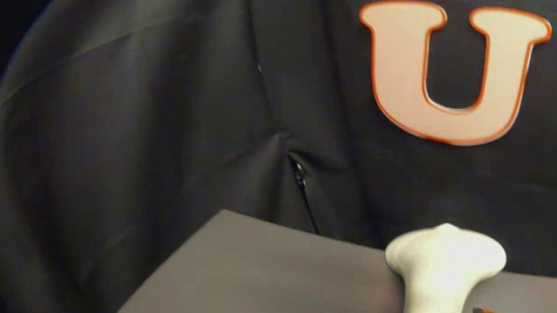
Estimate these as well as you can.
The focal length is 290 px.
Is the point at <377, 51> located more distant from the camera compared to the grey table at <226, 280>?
Yes
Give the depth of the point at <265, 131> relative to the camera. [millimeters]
722 mm
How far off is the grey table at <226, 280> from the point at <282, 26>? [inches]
22.8 in
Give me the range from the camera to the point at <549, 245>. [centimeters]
42.0 cm
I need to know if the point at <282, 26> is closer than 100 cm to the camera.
Yes
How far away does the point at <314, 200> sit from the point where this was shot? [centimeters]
82.0 cm
